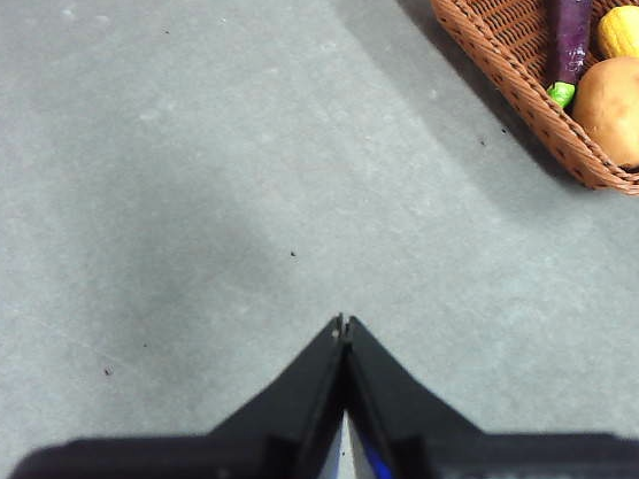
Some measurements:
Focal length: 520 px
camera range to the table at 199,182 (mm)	417
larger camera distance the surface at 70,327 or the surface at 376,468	surface at 70,327
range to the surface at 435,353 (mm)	370
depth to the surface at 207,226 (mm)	402
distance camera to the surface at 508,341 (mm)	376
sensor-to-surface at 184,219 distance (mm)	404
